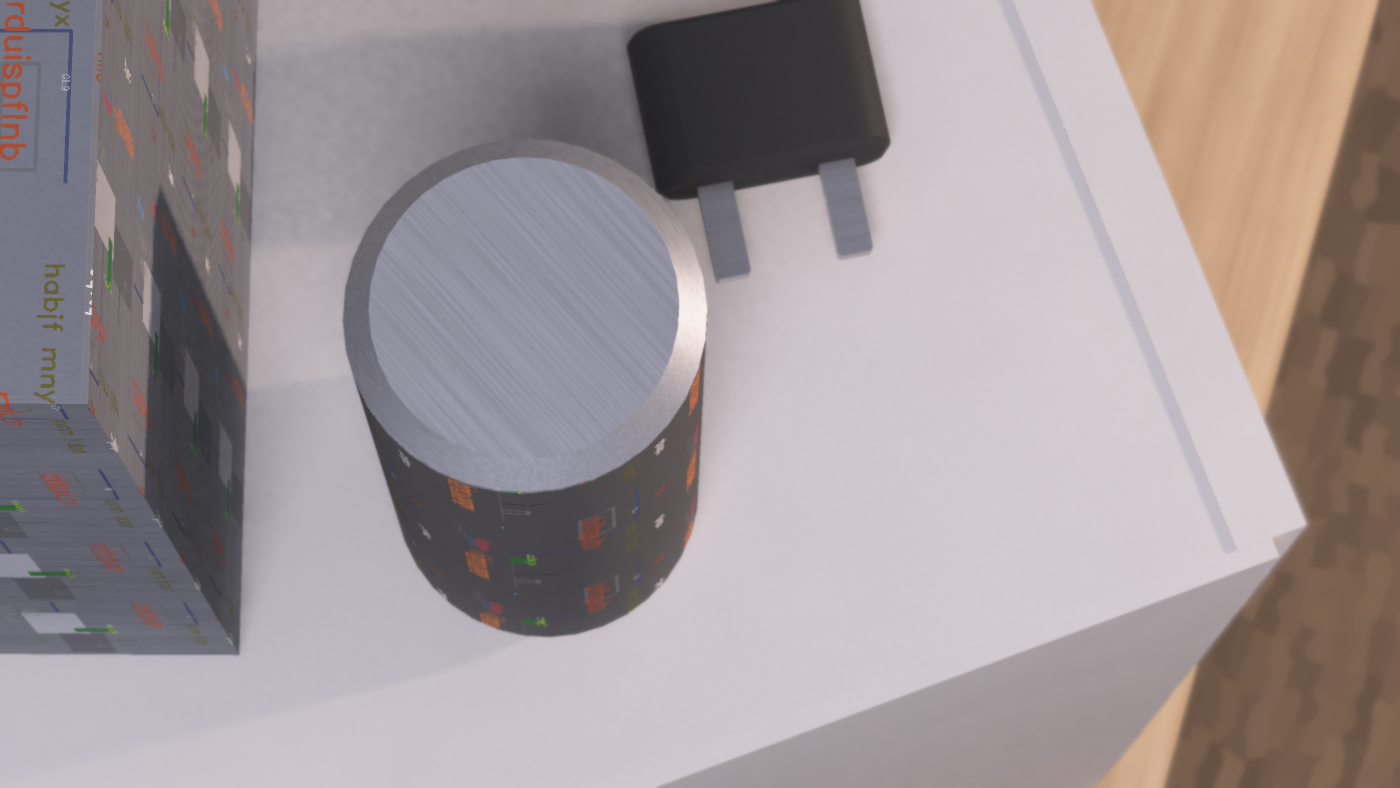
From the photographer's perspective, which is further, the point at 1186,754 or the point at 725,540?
the point at 1186,754

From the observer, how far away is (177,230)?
0.624 meters

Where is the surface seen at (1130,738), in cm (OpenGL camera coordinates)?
(9.8, -7.8, -94.1)

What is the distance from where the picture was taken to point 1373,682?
1894 mm

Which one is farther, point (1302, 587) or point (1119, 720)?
point (1302, 587)

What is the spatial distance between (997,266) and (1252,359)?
32.3 cm

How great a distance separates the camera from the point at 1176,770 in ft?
6.181

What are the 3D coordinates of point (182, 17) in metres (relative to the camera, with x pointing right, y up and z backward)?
(-0.079, 0.057, -0.629)

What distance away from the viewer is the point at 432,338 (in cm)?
59.6

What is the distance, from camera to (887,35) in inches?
29.43

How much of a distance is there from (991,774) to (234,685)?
237mm

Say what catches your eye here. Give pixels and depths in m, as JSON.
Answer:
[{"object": "can", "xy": [533, 381], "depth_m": 0.595}]

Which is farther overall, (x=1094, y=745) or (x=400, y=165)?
(x=1094, y=745)

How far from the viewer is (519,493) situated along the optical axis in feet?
1.956

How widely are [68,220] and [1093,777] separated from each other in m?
0.512

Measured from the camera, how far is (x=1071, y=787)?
1.003m

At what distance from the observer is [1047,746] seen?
891 mm

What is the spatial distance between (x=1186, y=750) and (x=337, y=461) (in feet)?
3.943
